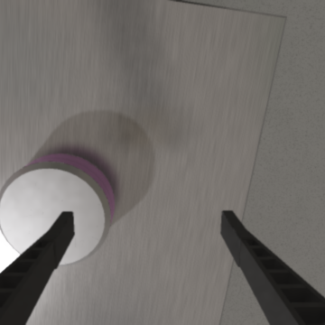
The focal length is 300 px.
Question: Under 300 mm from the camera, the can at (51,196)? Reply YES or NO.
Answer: YES

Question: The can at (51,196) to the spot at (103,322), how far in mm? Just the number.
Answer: 148

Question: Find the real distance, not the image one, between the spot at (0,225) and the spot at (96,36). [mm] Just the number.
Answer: 157

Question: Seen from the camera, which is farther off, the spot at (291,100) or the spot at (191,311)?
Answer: spot at (291,100)

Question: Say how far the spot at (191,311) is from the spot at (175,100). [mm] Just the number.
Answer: 198

